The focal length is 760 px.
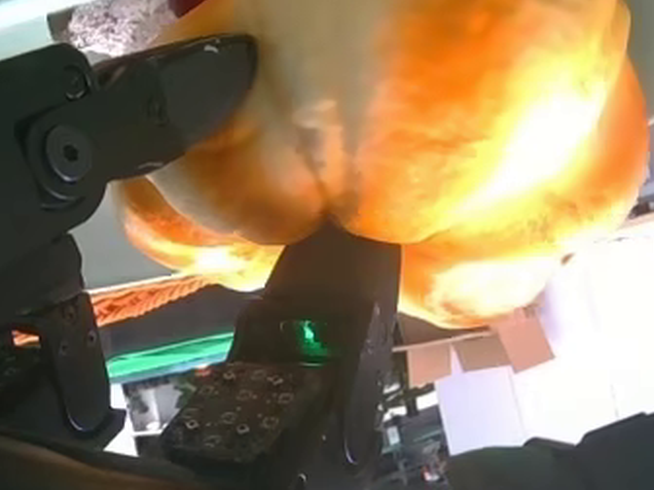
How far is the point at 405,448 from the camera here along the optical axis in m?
5.693

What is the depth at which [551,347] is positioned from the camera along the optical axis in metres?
2.405

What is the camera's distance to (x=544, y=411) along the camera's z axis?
246.3 cm

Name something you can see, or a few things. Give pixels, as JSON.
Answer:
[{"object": "bread", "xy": [466, 92]}]

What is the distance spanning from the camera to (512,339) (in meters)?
2.276

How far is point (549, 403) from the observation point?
2451 mm

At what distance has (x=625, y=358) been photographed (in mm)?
2341

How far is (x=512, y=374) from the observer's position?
2488 millimetres

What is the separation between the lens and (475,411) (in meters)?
2.564
